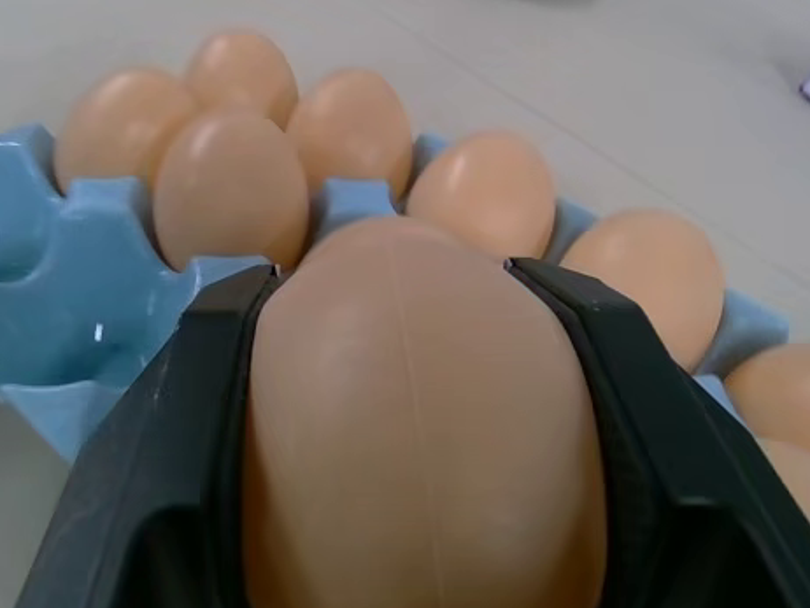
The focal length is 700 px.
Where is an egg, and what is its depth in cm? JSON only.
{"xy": [654, 256], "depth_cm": 18.7}
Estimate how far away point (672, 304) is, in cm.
17.8
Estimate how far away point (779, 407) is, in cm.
16.1
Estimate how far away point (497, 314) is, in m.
0.070
